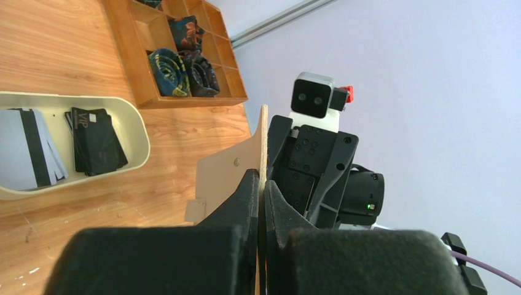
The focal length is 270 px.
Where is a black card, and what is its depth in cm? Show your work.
Pixel: (94, 141)
Endpoints: (93, 112), (97, 173)
Apparent size = sqrt((97 - 93)^2 + (173 - 112)^2) = 61 px
Physical size: about 8.4 cm
Depth = focal length * physical size / apparent size = 270 * 8.4 / 61 = 37.2 cm
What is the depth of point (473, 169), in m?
0.668
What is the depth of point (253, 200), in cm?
10.7
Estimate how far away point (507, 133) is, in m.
0.638
